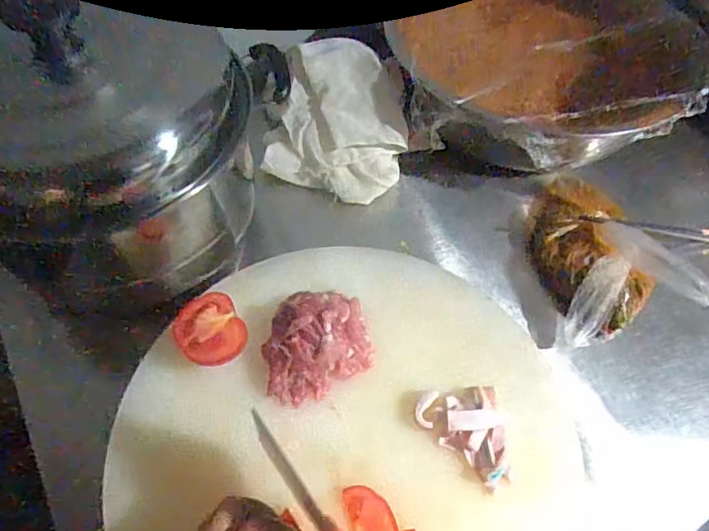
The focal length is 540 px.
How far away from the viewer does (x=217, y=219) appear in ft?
1.924

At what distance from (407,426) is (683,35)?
2.167 ft

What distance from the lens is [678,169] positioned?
832mm

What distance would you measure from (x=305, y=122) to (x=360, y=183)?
0.367ft

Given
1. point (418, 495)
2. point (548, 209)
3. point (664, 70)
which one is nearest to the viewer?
point (418, 495)

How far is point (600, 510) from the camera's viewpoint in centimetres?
52.6

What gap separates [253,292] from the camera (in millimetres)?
545

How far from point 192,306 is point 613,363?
445 mm

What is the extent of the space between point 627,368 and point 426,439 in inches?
10.01

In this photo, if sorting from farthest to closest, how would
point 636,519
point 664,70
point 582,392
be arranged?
point 664,70
point 582,392
point 636,519

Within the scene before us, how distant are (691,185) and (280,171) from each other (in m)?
0.625

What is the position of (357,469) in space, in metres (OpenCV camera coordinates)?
(0.003, 0.179, 0.475)

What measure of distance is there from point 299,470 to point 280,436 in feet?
0.110

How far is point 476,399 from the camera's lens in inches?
19.34

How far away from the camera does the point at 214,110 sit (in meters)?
0.547

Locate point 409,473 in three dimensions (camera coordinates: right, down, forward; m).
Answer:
(0.048, 0.183, 0.475)

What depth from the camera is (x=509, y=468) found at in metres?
0.472

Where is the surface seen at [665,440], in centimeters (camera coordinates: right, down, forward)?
(32.1, 18.1, 55.8)

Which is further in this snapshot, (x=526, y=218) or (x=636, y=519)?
(x=526, y=218)

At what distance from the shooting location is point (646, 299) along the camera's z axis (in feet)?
2.008

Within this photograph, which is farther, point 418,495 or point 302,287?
point 302,287

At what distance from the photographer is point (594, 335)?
0.585 m

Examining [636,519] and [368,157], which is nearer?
[636,519]
